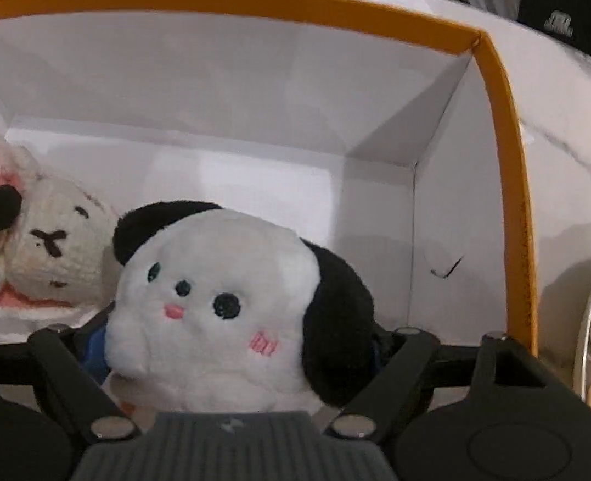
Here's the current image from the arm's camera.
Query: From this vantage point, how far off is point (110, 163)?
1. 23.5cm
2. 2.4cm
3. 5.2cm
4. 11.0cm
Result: 1
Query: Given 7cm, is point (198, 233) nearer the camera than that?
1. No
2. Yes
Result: 1
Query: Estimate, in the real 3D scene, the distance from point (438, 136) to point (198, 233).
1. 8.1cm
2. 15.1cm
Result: 2
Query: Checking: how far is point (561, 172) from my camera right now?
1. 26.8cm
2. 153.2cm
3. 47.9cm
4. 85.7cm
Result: 1
